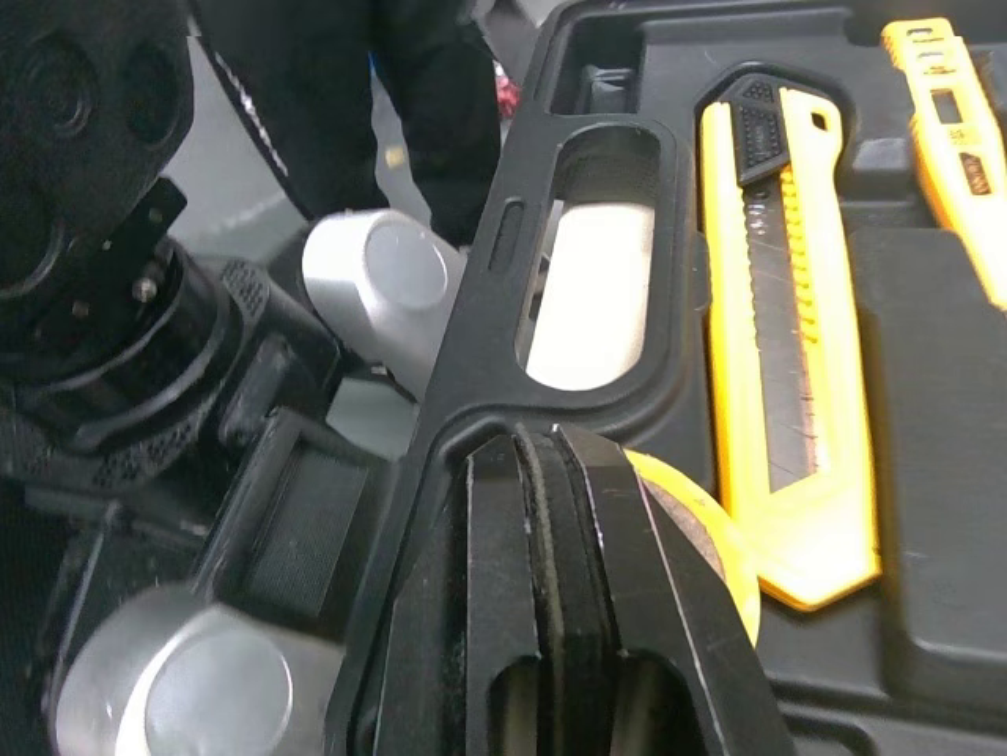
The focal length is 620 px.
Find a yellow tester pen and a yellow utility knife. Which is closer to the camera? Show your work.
Yellow tester pen: at (955, 134), depth ≈ 15.2 cm
Yellow utility knife: at (784, 342), depth ≈ 12.4 cm
Comparison: 12.4 < 15.2
Answer: yellow utility knife
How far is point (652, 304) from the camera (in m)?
0.132
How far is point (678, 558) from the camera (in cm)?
6.7
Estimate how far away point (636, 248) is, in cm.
16.9
